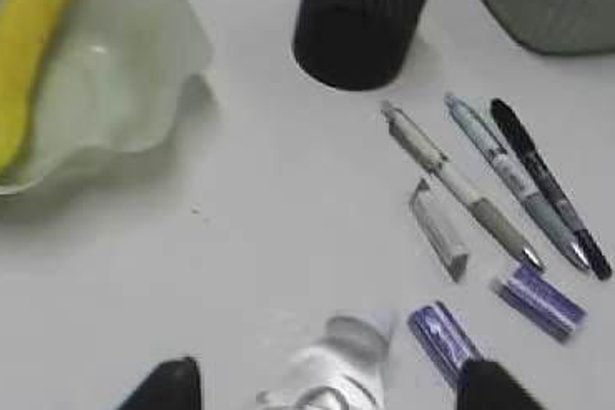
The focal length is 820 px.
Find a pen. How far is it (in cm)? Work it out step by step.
Location: (406, 133)
Opposite edges: (381, 107), (538, 270)
Size in pixels = √((538 − 381)² + (270 − 107)²) = 226 px
Physical size ≈ 14.4 cm
Distance from the camera = focal length × physical size ÷ size in pixels = 820 × 14.4 ÷ 226 = 52.2 cm
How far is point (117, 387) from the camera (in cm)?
38.5
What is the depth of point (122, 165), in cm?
46.8
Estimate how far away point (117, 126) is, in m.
0.479
